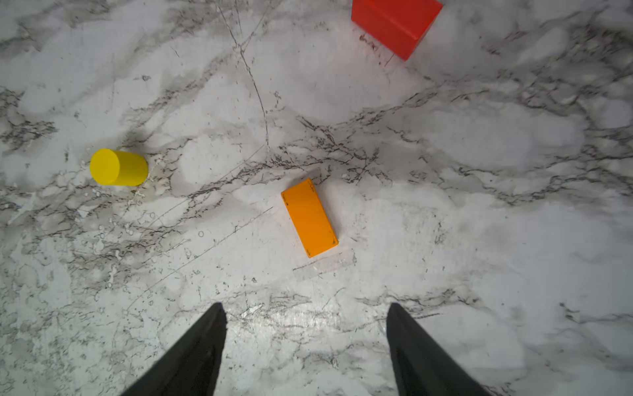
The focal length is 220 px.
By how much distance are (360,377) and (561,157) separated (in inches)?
9.44

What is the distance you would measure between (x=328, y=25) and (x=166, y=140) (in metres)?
0.183

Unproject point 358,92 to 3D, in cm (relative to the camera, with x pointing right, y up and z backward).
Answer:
(4.5, 8.1, -19.5)

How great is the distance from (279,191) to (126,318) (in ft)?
0.651

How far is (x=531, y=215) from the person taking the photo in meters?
0.180

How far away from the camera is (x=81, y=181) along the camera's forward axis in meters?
0.229

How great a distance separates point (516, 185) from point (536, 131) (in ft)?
0.142

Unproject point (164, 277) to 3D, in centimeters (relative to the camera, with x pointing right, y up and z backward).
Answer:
(-14.1, -8.0, -21.8)

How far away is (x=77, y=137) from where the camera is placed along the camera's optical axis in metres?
0.229

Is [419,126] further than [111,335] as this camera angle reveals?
No

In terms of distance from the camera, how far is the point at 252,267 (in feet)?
0.680

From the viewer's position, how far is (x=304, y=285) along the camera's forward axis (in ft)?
0.662

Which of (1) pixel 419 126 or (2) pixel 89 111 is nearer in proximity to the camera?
(1) pixel 419 126

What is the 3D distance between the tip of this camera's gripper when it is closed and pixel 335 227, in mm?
109

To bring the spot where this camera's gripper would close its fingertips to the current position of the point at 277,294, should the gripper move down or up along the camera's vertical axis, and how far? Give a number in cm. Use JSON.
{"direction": "down", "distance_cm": 4.0}

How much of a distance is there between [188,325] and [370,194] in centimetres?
21.1

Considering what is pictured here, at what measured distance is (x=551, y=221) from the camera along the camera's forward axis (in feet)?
0.584

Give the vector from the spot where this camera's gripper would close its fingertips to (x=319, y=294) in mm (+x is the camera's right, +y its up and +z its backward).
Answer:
(12, -38, -106)

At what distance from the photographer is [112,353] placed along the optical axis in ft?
0.737

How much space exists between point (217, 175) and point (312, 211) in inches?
3.86

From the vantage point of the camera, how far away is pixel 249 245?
0.681 feet

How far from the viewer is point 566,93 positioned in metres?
0.176

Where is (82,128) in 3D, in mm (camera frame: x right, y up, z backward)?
(-232, 60, -228)

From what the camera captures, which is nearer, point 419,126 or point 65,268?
point 419,126

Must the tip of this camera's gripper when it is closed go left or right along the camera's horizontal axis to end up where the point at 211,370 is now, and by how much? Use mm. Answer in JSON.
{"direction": "left", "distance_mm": 34}
